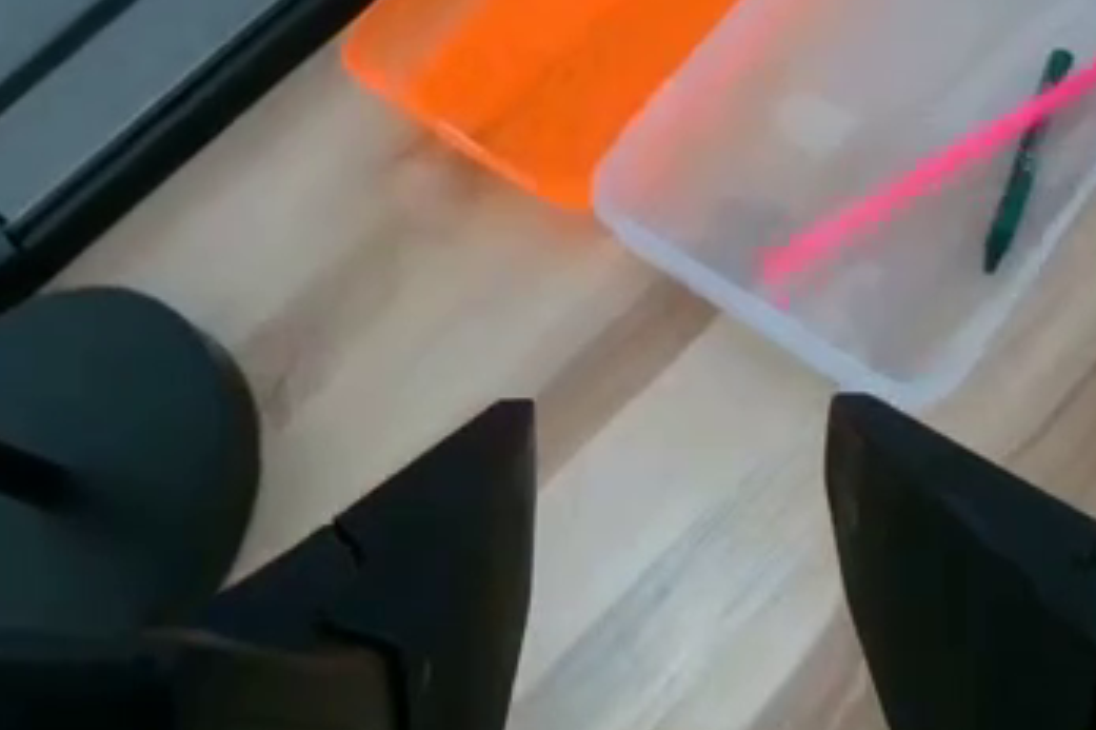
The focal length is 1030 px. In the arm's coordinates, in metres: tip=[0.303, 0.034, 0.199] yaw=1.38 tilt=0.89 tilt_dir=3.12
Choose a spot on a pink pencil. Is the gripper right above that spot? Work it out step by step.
Pink pencil: pixel (968, 150)
Where the gripper would land: (780, 701)
Offset right in the picture ≈ 0.079 m
Offset up in the picture ≈ 0.171 m
Picture right, in the arm's axes = (cos(yaw), sin(yaw)) = (cos(1.38), sin(1.38)) = (0.190, 0.982)
Picture up, in the arm's axes = (-sin(yaw), cos(yaw)) = (-0.982, 0.190)
Move = offset right * picture right + offset up * picture up = 0.079 * (0.190, 0.982) + 0.171 * (-0.982, 0.190) = (-0.153, 0.110) m
Target = tip + move = (0.303, 0.034) + (-0.153, 0.110) = (0.150, 0.144) m
Length of the move = sqrt((-0.153)^2 + 0.110^2) = 0.188 m
Lined up (within 0.02 m)? 0.188 >= 0.02, so no
